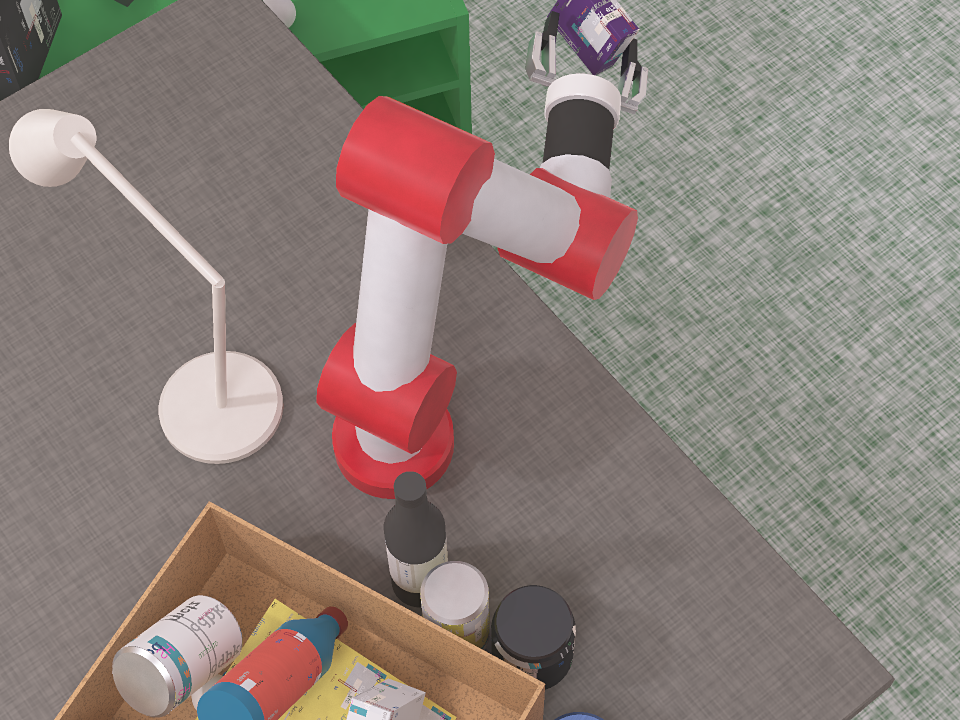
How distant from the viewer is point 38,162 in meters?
1.595

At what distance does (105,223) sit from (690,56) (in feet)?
4.821

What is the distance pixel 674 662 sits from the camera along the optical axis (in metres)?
1.742

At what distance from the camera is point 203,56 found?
6.993 feet

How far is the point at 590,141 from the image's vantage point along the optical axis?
1743 mm

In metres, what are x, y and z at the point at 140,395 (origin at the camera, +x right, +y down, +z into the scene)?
(-0.375, 0.039, 1.899)

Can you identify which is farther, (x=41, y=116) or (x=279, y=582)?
(x=279, y=582)

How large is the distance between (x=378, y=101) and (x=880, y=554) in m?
1.454

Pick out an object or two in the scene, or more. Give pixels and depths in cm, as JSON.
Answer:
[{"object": "jar", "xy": [535, 633], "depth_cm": 165.9}]

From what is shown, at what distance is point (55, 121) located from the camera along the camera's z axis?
1.562 meters

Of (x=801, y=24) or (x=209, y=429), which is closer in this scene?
(x=209, y=429)

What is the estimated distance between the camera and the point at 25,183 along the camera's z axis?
2040 millimetres

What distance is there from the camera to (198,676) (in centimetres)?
159.3

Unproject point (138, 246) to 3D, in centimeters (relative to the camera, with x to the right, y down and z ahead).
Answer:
(-39.6, -13.2, 199.5)

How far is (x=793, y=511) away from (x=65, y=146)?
1507mm

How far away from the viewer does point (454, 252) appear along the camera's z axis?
1986 millimetres

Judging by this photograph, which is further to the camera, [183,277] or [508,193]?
[183,277]

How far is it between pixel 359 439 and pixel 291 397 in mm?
121
